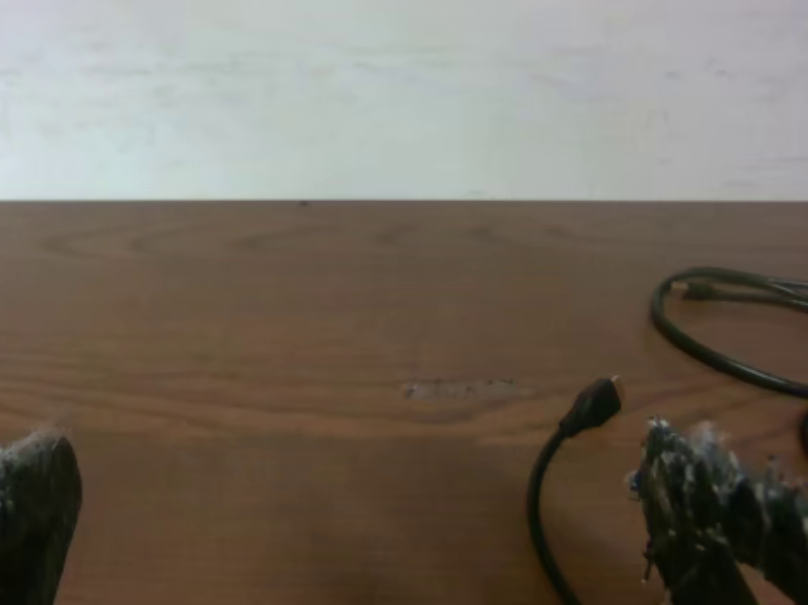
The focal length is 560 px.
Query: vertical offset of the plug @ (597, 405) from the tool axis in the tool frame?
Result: It's 124 millimeters down.
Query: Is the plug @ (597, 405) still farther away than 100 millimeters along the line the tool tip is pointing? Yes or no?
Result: yes
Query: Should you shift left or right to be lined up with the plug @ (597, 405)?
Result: For the plug @ (597, 405), it's right.
